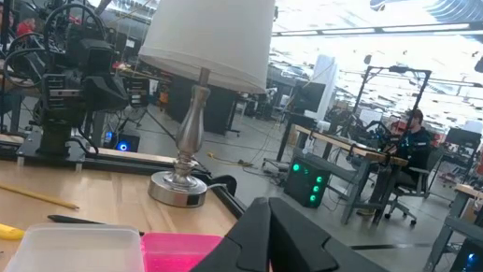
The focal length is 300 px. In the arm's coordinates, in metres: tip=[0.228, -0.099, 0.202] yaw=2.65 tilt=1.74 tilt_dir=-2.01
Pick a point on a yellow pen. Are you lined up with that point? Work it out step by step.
Yellow pen: pixel (3, 231)
Going straight down, the gripper lands: below the image
Offset right in the image ≈ -0.280 m
Offset up in the image ≈ 0.261 m
Image right, in the arm's axes = (cos(yaw), sin(yaw)) = (cos(2.65), sin(2.65)) = (-0.882, 0.472)
Image up, in the arm's axes = (-sin(yaw), cos(yaw)) = (-0.472, -0.882)
Move = offset right · image right + offset up · image up = -0.280 · (-0.882, 0.472) + 0.261 · (-0.472, -0.882) = (0.124, -0.362) m
Goal = tip + move = (0.228, -0.099) + (0.124, -0.362) = (0.352, -0.461) m
Length of the move = √(0.124² + (-0.362)²) = 0.383 m
Lined up (within 0.02 m)? 0.383 ≥ 0.02, so no
